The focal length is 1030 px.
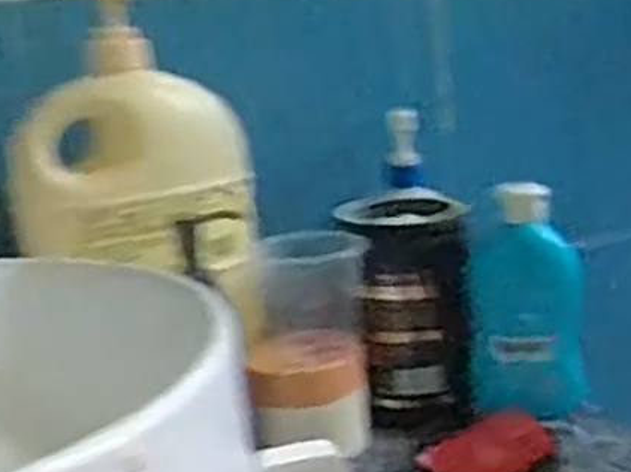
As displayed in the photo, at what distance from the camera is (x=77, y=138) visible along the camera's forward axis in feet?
2.154

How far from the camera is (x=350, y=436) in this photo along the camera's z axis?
0.658m

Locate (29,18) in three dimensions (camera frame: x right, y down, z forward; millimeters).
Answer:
(-187, -143, 714)

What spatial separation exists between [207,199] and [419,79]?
0.293 m

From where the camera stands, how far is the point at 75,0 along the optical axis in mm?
720

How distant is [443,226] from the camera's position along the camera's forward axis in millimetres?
672

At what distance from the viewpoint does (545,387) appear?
2.223 feet

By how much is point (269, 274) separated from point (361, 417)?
113mm

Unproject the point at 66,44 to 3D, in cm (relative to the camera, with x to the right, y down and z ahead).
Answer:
(-16.7, -13.0, 73.2)

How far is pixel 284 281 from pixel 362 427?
4.35 inches

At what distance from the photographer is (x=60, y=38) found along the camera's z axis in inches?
28.70

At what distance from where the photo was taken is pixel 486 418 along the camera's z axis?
66.6 centimetres

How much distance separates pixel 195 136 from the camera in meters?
0.681

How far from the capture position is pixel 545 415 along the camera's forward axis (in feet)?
2.186

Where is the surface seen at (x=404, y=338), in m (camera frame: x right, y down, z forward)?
(0.059, 0.068, 0.674)
